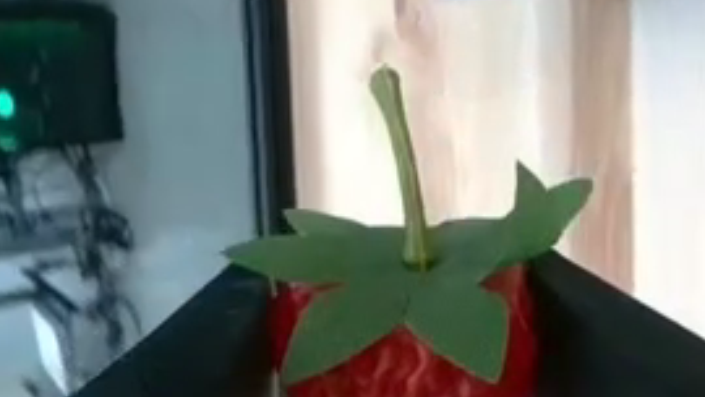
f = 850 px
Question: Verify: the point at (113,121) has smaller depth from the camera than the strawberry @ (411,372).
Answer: no

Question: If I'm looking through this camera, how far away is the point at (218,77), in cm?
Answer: It's roughly 236.2 centimeters from the lens.

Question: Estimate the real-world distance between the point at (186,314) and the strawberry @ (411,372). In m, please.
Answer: 0.024 meters

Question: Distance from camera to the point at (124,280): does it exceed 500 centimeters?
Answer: no

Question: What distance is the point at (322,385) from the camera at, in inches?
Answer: 3.7 inches, roughly.

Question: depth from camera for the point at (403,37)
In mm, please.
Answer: Its depth is about 411 millimeters.

